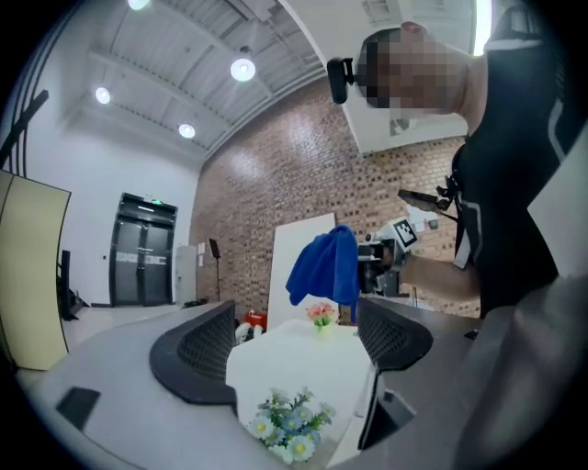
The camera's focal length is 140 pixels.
closest to cam between the point at (191, 128) and the point at (319, 127)? Format: JSON
=> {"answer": "point at (319, 127)"}
closest to cam between the point at (362, 182) and the point at (252, 204)? Format: JSON
=> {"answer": "point at (362, 182)"}
closest to cam between the point at (209, 280) and the point at (310, 139)? Format: JSON
=> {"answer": "point at (310, 139)"}
What is the direct line distance between the point at (209, 280) and the point at (310, 139), in cm? Format: JSON
=> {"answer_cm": 369}
How far does the point at (314, 186) lie from the point of view of this shot, in cm? Format: JSON
=> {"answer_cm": 191}
Can you estimate how far the point at (362, 182) is from the point at (252, 204), in cm? Format: JSON
=> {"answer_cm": 190}
Compute the norm of the vector from the point at (319, 127) to the point at (191, 128). Measure in cm. Format: JSON
=> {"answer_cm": 386}
